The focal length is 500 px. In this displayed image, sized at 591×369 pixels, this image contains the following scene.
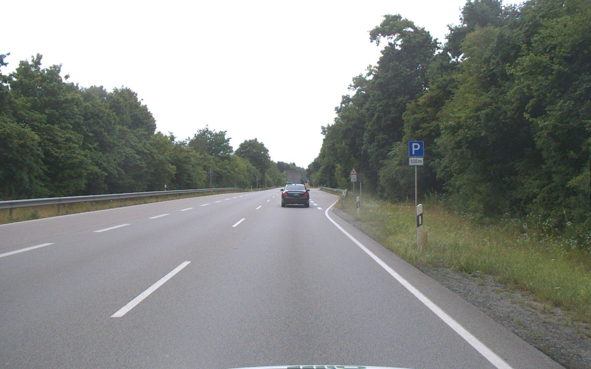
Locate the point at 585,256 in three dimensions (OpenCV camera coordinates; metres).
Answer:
(7.10, 1.78, 12.38)

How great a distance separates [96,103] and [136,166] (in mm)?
7380

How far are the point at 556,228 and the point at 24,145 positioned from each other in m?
25.6

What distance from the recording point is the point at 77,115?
3411cm

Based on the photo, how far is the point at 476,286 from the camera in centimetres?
779

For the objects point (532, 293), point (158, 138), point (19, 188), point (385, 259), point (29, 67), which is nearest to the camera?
point (532, 293)

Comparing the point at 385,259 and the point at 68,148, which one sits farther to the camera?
the point at 68,148

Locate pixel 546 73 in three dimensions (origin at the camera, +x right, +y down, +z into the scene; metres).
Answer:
(8.08, -3.39, 16.31)

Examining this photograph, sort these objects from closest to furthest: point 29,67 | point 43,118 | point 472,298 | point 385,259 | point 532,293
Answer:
point 472,298 → point 532,293 → point 385,259 → point 43,118 → point 29,67

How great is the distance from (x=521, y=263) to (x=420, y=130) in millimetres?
25964

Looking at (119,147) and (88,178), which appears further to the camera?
(119,147)

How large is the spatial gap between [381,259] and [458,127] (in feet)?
41.0

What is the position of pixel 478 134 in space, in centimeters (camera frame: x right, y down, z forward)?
(707, -179, 1977)

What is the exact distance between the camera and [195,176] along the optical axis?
62857 millimetres

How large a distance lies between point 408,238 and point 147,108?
42.7 metres

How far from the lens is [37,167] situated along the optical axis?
2767 cm

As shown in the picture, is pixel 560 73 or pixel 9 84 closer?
pixel 560 73

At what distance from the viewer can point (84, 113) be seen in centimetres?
3497

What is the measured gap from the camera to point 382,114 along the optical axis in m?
46.6

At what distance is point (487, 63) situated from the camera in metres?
20.9

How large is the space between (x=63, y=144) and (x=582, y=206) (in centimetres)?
2813

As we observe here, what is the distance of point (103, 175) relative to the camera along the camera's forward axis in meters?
34.4

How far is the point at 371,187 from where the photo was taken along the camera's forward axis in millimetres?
56726
